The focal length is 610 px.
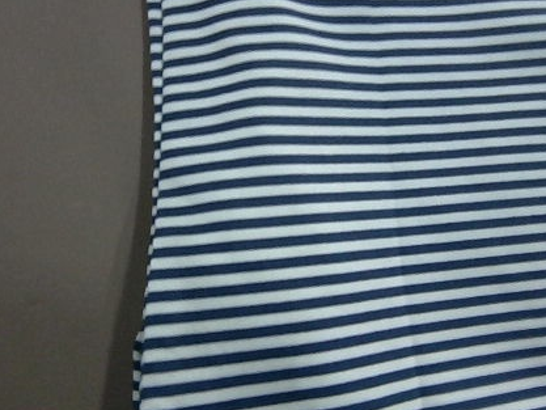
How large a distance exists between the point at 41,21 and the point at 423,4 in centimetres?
13.4

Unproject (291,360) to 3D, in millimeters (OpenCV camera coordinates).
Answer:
(5, 46, 185)

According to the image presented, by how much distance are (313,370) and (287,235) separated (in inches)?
1.59

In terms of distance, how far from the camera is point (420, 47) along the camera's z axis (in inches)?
8.52

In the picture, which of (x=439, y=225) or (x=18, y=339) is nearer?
(x=18, y=339)

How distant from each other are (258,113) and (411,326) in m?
0.083

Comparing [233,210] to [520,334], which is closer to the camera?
[233,210]

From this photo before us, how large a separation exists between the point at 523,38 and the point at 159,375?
0.171 metres

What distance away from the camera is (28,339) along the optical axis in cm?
18.0

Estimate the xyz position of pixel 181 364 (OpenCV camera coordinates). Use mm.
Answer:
(-27, 47, 179)

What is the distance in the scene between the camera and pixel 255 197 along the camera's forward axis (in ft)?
0.620

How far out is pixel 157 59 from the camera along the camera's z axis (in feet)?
0.649

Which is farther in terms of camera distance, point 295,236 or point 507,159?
point 507,159

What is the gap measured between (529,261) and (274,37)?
113 mm

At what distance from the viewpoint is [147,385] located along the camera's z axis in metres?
0.177

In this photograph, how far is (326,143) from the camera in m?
0.199

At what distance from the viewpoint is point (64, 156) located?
0.189m

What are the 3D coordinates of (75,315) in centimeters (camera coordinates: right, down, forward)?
(-6.0, 3.3, 18.4)

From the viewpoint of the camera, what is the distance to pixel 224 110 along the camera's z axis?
0.634 ft

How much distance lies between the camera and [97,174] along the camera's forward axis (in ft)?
0.623

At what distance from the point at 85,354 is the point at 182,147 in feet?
0.229
